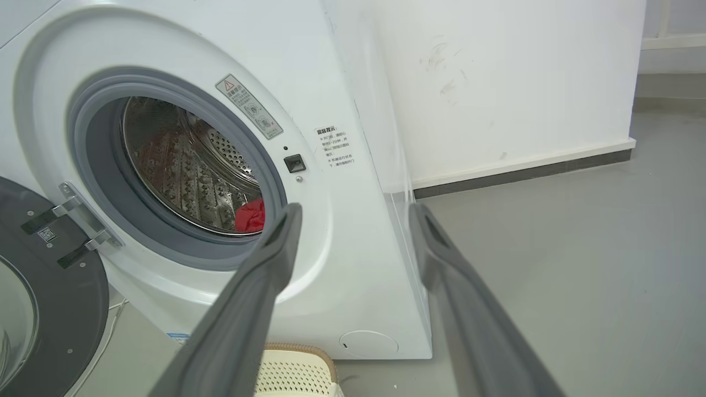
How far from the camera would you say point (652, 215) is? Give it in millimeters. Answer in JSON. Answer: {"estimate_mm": 637}
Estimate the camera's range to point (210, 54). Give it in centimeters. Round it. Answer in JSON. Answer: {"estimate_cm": 28}
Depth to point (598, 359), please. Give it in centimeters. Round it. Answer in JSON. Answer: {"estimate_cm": 45}
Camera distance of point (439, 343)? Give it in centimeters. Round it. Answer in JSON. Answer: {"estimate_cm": 56}
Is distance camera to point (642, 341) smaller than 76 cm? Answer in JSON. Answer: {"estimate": true}
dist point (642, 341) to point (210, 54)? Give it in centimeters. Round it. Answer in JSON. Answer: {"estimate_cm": 80}
